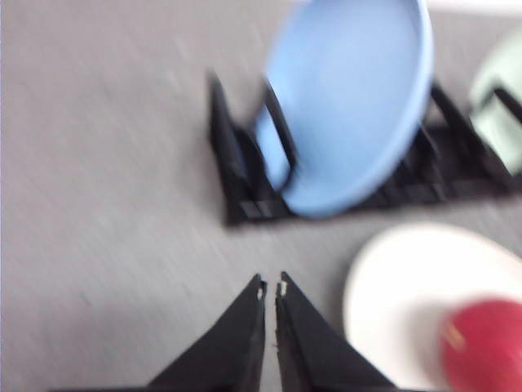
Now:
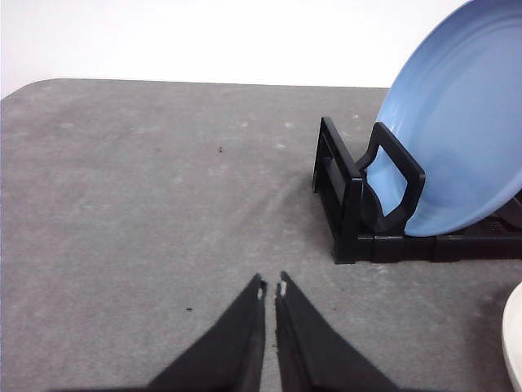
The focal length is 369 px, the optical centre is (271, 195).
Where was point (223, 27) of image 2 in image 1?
out of view
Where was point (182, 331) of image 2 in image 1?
[80, 323]
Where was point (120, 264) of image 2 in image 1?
[9, 255]
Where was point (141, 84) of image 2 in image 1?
out of view
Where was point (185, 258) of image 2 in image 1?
[78, 243]
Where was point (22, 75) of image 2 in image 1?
out of view
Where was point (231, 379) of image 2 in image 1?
on the gripper
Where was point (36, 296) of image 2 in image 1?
out of view
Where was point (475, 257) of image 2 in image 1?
[344, 219]
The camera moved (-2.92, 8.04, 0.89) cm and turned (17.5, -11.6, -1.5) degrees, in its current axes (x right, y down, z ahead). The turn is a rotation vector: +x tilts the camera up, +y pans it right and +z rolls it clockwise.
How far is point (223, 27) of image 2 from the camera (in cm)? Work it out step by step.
Same point in image 1: out of view, so can't triangulate
Depth by eye ≈ 65.9 cm
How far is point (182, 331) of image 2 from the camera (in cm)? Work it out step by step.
Same point in image 1: (80, 323)
Lens distortion: small
Corrected for the turn = (80, 323) rotated by (-17.5, 11.6, 1.5) degrees = (140, 445)
Shift in y = 445 - 331 = 114 px
Pixels from centre = 445 - 195 = 250 px
Depth = (focal length × move down - pixels from centre × move ahead) / shift = (369 × 8.04 - 250 × 0.89) / 114 = (2966.76 - 222.5) / 114 = 2744.26 / 114 = 24.1 cm
